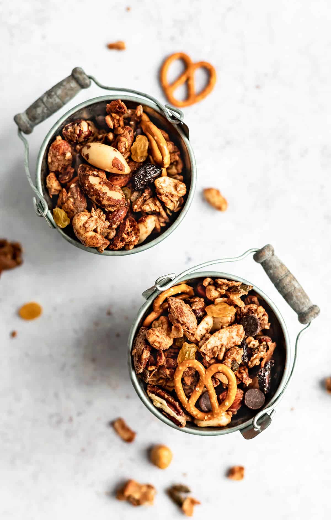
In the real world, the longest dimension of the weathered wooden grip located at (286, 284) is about 5.8 cm.
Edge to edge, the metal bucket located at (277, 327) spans 10.7 cm.
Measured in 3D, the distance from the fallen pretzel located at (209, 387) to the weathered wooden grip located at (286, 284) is 8.5 cm.
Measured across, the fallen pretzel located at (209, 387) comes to 4.2 cm.
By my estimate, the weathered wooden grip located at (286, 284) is 47.8 cm from the camera.
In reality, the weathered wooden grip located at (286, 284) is 1.4 cm wide.
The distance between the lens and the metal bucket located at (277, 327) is 48.4 cm.
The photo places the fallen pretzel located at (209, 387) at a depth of 45.7 cm.
